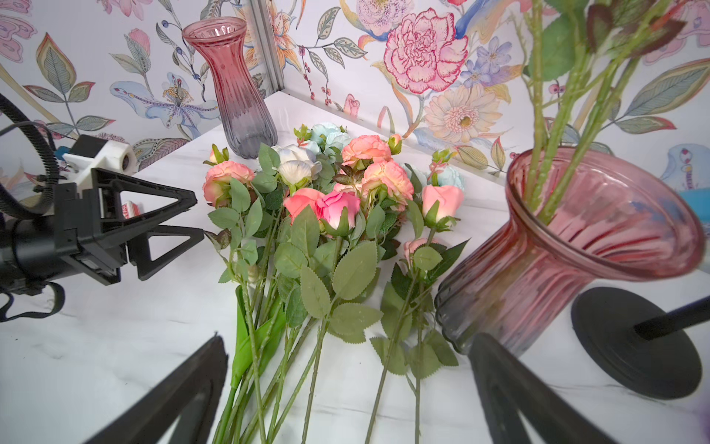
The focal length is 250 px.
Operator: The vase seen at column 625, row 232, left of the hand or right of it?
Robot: right
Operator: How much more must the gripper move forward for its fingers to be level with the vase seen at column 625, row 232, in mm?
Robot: approx. 80 millimeters
